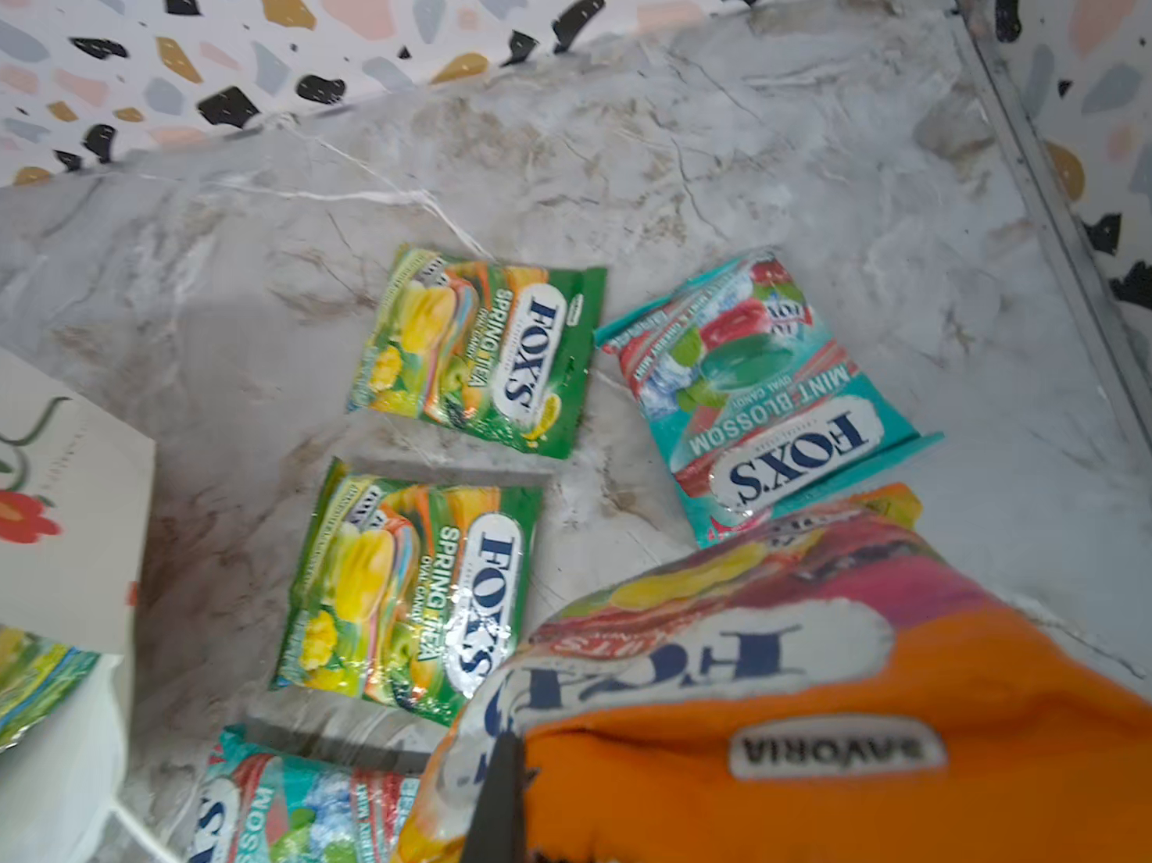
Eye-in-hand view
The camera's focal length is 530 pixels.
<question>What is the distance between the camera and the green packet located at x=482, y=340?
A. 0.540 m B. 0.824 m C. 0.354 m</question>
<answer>C</answer>
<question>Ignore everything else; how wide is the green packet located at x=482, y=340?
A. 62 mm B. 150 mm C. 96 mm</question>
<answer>B</answer>
